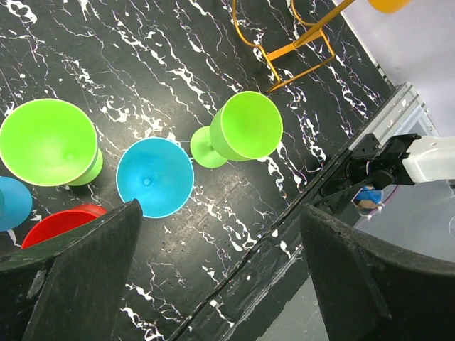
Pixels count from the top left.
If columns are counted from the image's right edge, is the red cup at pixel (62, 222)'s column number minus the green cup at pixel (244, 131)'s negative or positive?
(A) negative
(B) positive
B
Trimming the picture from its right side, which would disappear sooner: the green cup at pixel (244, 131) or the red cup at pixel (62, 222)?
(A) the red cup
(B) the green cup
B
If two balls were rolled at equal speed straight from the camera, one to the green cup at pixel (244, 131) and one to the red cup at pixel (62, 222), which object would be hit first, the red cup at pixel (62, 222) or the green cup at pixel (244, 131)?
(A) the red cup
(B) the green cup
A
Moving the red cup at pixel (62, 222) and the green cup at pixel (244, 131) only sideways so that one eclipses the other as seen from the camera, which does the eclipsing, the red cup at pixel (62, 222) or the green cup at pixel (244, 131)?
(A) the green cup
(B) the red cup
B
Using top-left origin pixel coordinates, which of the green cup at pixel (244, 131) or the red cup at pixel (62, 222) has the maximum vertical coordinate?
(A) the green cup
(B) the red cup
B
